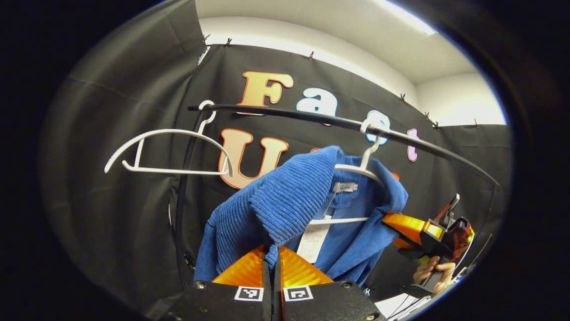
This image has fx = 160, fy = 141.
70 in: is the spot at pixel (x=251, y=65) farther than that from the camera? no
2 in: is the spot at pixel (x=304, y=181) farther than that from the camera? yes
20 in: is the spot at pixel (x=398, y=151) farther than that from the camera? yes
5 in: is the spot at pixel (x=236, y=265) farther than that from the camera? no
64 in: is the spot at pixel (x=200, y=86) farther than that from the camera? no
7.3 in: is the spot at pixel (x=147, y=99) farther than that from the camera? yes
